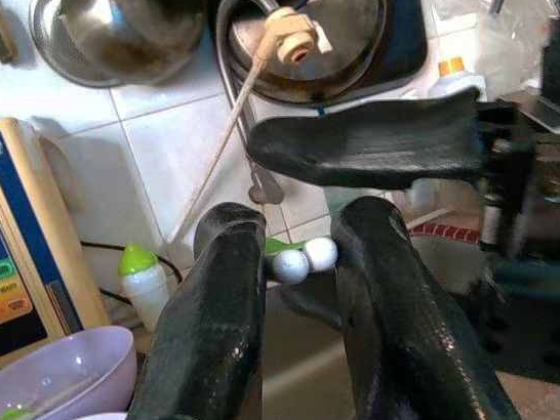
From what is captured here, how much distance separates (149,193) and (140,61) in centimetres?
18.9

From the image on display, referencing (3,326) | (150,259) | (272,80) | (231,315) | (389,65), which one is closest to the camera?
(231,315)

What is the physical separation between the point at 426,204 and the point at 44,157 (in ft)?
1.816

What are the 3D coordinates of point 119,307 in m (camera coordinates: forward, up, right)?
(0.585, -0.140, -0.229)

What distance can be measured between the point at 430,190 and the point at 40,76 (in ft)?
1.963

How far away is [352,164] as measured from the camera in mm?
114

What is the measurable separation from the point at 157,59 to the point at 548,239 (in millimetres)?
501

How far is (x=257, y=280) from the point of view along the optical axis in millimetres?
71

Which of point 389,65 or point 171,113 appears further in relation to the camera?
point 389,65

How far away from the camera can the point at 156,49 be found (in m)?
0.503

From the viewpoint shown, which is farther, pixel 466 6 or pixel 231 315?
pixel 466 6

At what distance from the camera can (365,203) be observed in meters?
0.100

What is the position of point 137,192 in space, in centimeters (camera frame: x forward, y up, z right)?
(59.9, 2.6, -20.8)

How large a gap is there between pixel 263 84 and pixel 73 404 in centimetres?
47.5

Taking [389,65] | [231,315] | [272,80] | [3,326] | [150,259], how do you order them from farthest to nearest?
[389,65], [272,80], [150,259], [3,326], [231,315]

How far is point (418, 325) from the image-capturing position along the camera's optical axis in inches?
2.42

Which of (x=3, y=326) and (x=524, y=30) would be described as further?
(x=524, y=30)

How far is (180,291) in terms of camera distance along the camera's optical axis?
0.231 ft

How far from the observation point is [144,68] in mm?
519

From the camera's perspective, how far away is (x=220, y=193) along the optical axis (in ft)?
2.101

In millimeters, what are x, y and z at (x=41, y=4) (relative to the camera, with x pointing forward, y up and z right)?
(508, 262, -303)

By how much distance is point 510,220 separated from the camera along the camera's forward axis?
0.395 ft

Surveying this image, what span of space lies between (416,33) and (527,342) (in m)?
0.671
